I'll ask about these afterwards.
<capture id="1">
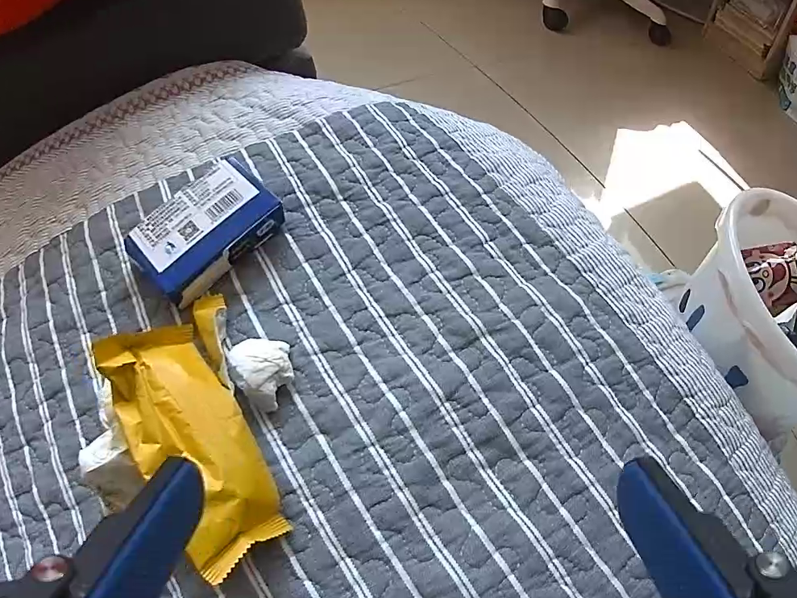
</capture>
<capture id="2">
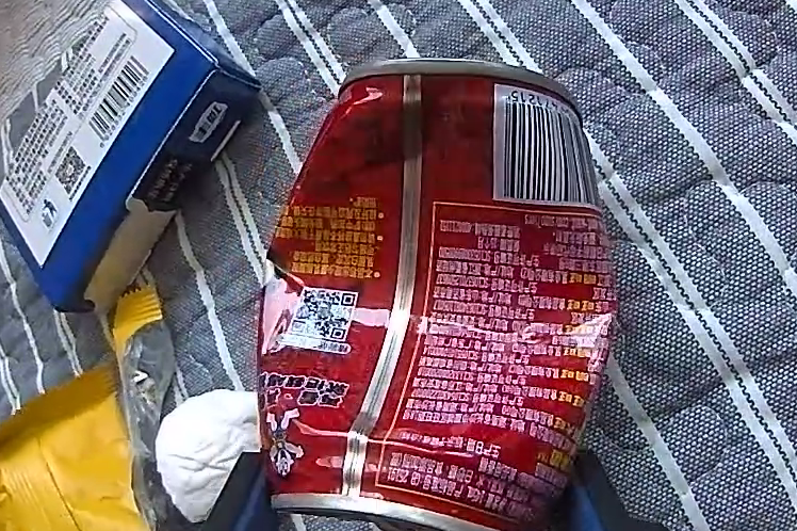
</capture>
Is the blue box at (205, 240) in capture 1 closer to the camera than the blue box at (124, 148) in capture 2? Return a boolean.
False
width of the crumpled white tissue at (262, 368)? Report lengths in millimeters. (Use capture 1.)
33 millimeters
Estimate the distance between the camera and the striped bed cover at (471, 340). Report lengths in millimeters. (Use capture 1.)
279 millimeters
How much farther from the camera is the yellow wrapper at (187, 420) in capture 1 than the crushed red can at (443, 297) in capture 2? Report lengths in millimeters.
107 millimeters
